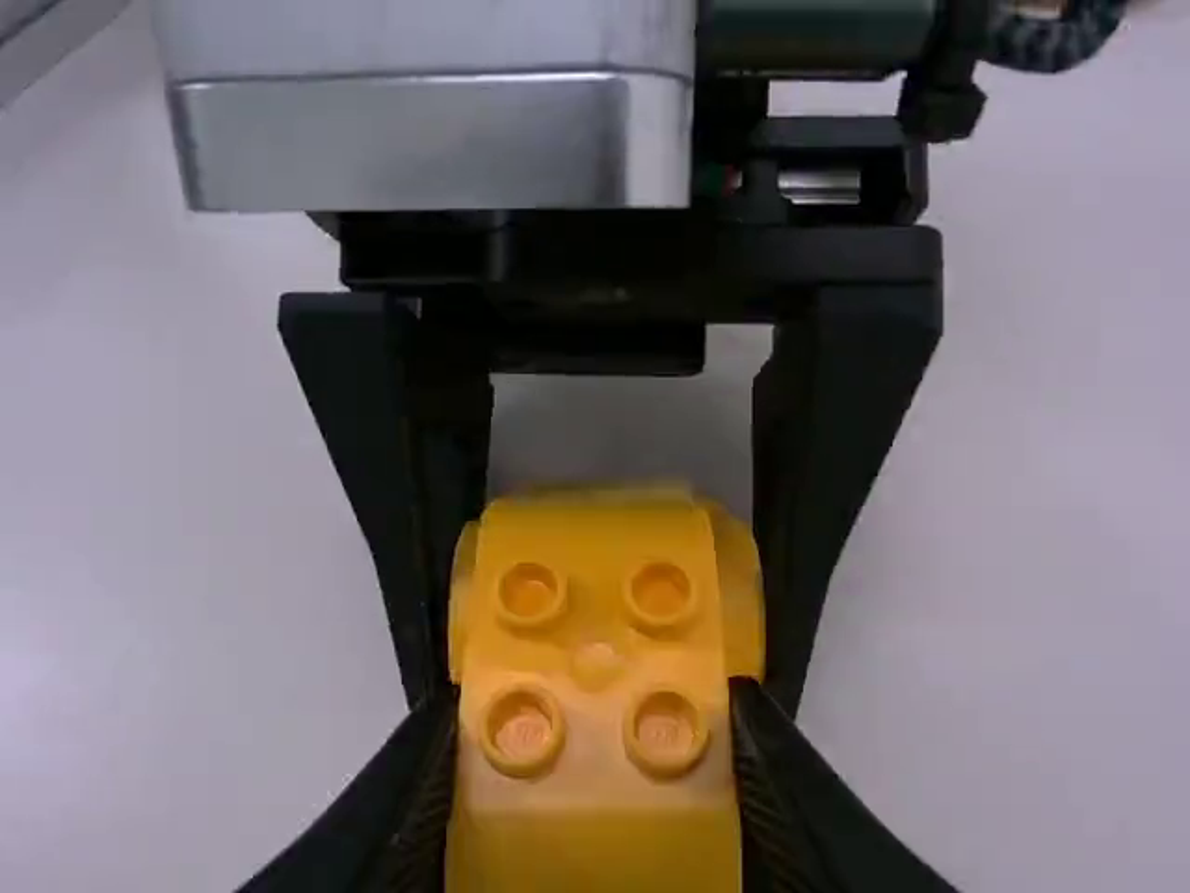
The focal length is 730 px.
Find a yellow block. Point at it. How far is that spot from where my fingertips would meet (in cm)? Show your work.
Where the fingertips would meet: pixel (602, 722), depth ≈ 9.5 cm
Yellow block: pixel (605, 605), depth ≈ 9.6 cm
Ahead = object depth − fingertip depth = 9.6 − 9.5 = 0.1 cm
Right of the fingertips ≈ 0.0 cm
Down from the fingertips ≈ -1.5 cm
Straight-line distance = √(ahead² + right² + down²) = √(0.1² + 0.0² + (-1.5)²) = 1.5 cm
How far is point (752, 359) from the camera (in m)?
0.204
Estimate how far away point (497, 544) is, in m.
0.102
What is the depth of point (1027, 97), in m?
0.288
